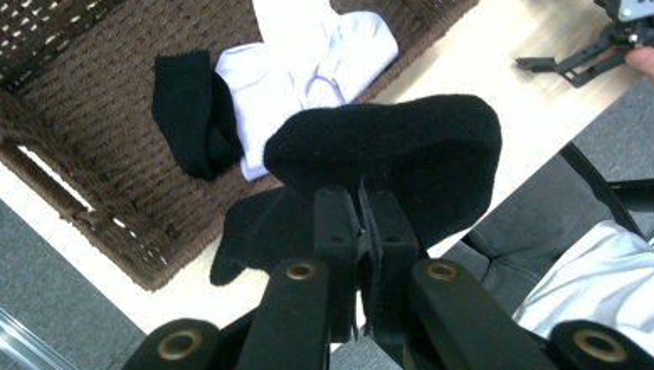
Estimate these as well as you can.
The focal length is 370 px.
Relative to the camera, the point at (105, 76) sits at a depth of 37.8 cm.
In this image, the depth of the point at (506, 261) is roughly 58.4 cm.
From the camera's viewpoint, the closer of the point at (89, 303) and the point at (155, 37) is the point at (155, 37).
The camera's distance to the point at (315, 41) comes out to 38.9 cm.
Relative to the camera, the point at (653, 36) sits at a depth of 36.1 cm.
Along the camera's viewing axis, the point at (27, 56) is 35.4 cm out.
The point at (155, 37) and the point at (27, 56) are 12.3 cm apart.
